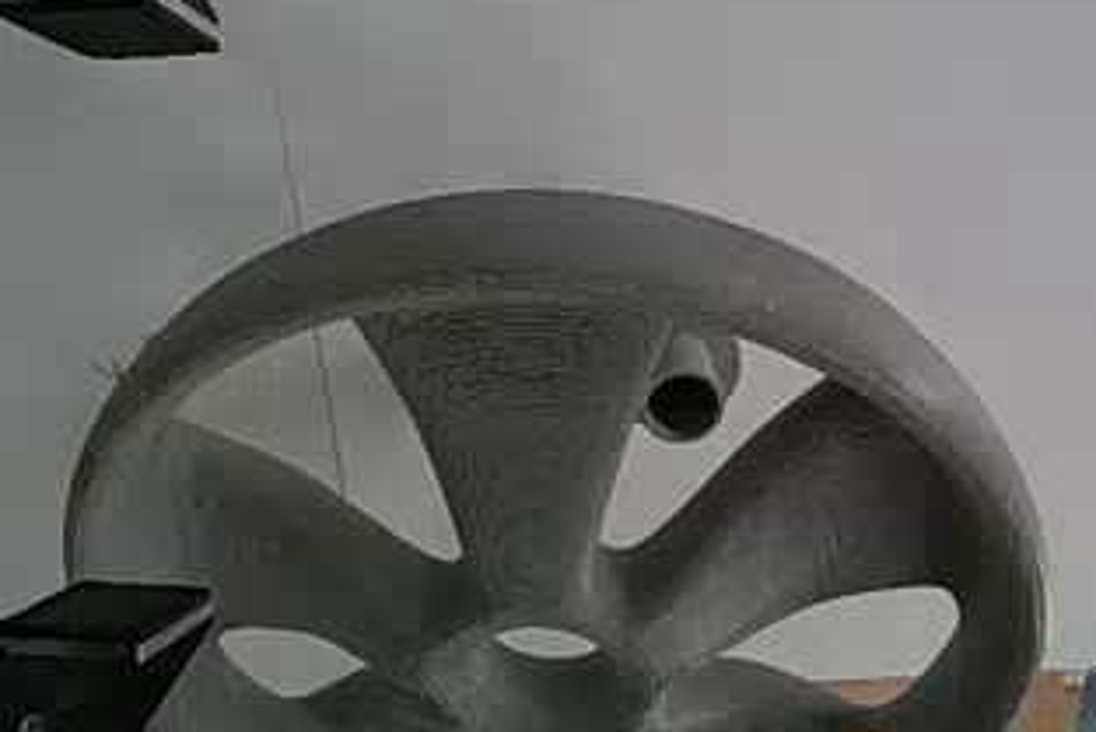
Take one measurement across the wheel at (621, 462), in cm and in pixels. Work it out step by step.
Real size ≈ 23.1 cm
Edges: (82, 462), (1013, 462)
Apparent size = 1013 − 82 = 931 px
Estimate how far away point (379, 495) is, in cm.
47.9
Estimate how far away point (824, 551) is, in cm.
22.3
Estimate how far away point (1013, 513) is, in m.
0.183
